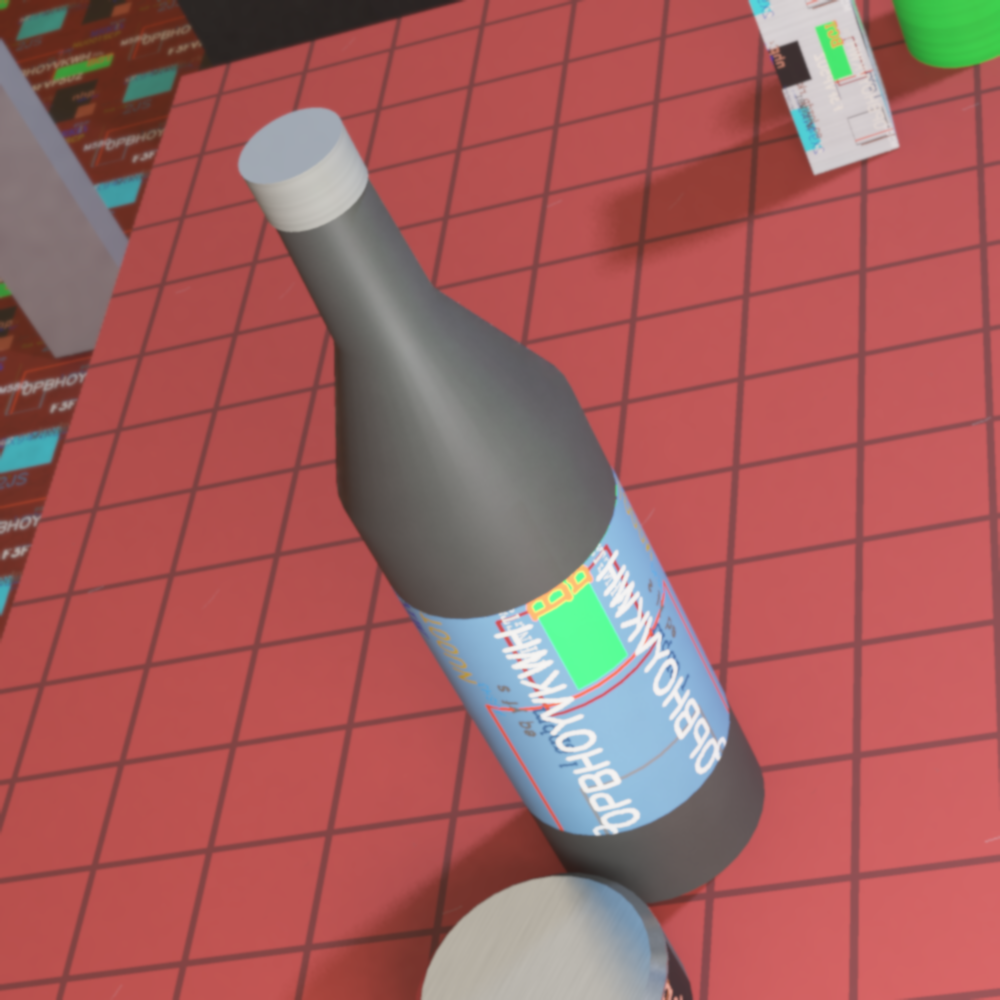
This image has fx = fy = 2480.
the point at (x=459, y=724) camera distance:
91.4 cm.
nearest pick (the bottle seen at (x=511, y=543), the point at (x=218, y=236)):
The bottle seen at (x=511, y=543).
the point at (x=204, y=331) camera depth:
114.5 cm.
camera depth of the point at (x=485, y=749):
90.0 cm.
